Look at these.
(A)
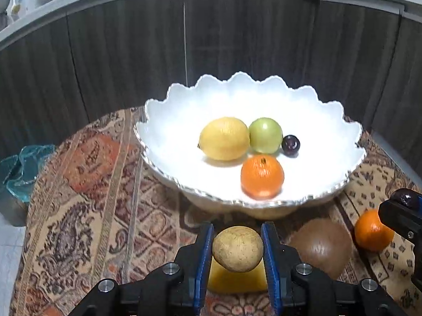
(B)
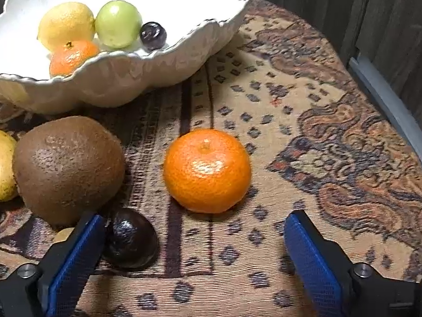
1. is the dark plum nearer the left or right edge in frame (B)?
left
